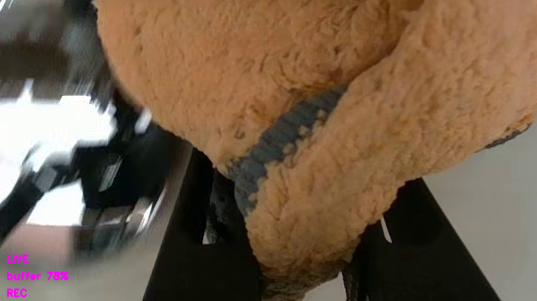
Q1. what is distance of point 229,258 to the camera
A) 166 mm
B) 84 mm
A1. B) 84 mm

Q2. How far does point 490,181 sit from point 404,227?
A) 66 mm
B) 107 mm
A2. A) 66 mm

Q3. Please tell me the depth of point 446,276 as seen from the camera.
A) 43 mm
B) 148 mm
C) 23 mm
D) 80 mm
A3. D) 80 mm

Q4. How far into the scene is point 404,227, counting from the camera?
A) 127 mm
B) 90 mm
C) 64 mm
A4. B) 90 mm

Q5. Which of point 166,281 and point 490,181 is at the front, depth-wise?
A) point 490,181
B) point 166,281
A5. B) point 166,281

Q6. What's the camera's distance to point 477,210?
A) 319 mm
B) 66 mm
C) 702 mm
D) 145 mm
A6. D) 145 mm

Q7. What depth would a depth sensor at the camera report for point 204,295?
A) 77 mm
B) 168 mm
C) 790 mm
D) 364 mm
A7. A) 77 mm

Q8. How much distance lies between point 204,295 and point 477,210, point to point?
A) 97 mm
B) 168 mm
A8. A) 97 mm

